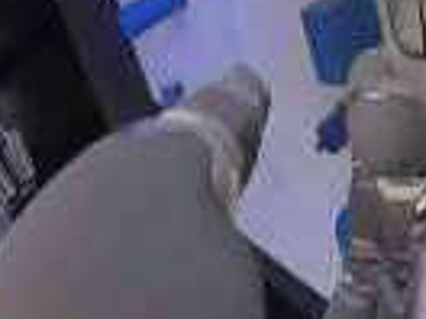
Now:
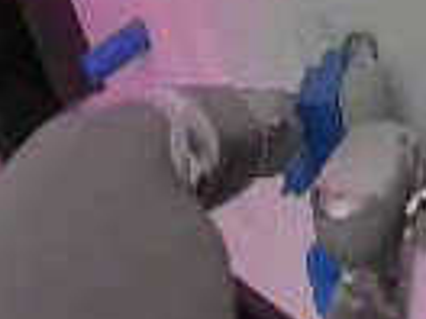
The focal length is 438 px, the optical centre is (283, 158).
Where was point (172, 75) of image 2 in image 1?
[205, 39]
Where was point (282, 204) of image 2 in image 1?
[316, 162]
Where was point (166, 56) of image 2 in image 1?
[199, 16]
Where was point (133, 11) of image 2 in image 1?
out of view
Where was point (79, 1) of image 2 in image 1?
out of view
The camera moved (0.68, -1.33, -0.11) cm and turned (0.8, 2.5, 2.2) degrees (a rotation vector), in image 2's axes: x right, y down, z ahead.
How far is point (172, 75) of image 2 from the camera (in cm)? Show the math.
Match in image 1: (205, 39)
Lens distortion: too large to triangulate
Estimated depth ~ 24.9 cm
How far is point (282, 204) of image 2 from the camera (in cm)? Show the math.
Match in image 1: (316, 162)
Lens distortion: too large to triangulate
Estimated depth ~ 24.7 cm
